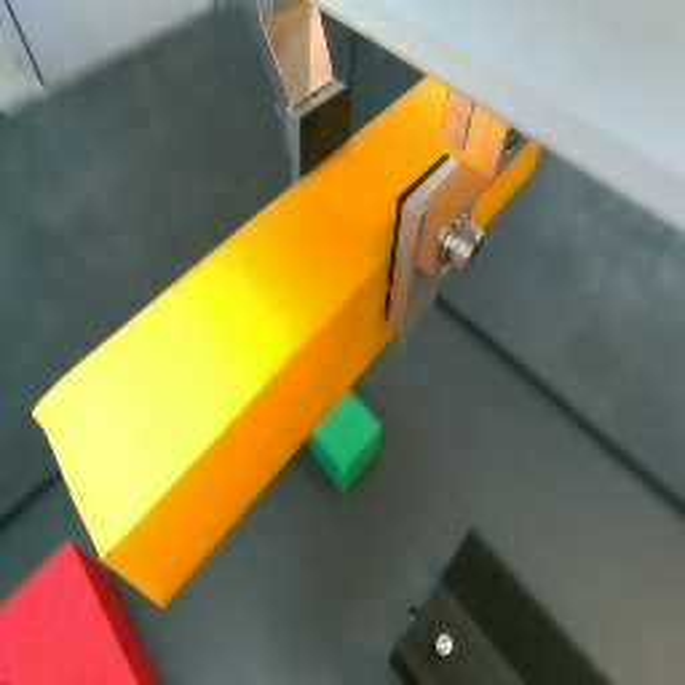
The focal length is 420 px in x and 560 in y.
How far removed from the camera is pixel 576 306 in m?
0.374

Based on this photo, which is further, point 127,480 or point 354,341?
point 354,341

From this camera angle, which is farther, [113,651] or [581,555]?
[581,555]

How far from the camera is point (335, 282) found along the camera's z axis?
127 mm

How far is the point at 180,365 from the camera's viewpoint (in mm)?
115

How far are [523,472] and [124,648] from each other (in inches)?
12.38

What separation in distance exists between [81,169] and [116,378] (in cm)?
31.6

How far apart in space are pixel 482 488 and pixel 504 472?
2.3 cm

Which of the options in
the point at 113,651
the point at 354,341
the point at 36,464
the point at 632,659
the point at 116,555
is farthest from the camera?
the point at 36,464

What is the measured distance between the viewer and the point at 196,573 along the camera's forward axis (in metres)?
0.323

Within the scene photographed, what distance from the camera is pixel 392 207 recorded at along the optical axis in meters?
0.143

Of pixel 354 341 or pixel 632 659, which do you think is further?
pixel 632 659

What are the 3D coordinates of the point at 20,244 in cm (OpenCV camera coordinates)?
(-25.6, -6.2, 33.8)

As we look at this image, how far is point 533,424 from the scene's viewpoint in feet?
1.240

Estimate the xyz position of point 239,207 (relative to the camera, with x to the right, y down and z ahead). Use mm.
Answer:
(-98, -107, 432)

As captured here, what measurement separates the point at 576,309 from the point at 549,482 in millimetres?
119

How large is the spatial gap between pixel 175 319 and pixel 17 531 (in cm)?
32.8

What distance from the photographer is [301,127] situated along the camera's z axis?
139 millimetres

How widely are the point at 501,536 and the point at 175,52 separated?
435 millimetres

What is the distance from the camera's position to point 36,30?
1.509ft

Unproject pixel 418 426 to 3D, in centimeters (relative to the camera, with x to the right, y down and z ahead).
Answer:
(7.6, 5.5, 37.9)

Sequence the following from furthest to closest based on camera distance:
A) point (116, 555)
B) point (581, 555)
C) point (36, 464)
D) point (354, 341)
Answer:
point (36, 464)
point (581, 555)
point (354, 341)
point (116, 555)

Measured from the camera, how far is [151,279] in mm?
388
